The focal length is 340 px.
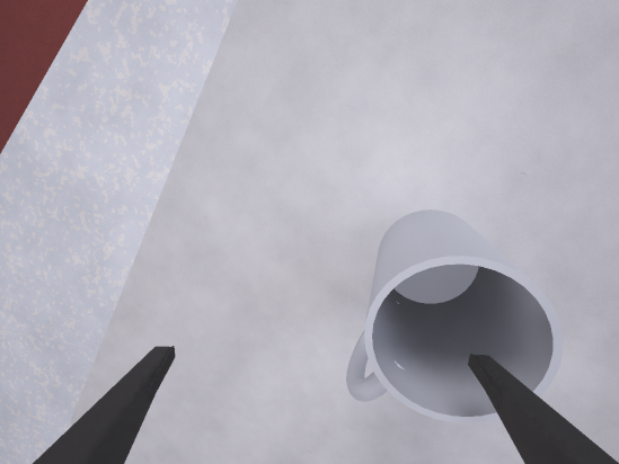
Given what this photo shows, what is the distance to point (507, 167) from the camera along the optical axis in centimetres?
20.7

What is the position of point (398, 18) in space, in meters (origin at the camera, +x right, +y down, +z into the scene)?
(0.053, -0.128, 0.205)

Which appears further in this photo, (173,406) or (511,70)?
(173,406)

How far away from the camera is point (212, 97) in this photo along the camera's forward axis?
0.795 feet

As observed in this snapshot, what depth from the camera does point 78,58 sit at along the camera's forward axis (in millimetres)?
262

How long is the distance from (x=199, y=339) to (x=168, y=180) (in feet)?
0.45

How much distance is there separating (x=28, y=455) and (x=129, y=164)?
374mm

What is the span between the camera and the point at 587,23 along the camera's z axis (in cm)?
18.4

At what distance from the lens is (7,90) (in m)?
1.41

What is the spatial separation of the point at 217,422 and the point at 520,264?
28.1cm

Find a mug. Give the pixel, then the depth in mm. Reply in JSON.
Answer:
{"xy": [450, 321], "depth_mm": 202}

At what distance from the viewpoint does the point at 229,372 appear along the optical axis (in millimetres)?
289

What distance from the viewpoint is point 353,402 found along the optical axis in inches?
10.49

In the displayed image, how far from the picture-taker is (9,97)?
1.41 meters

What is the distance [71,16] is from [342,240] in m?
1.59

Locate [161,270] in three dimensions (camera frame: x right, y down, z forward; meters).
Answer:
(-0.124, 0.033, 0.284)
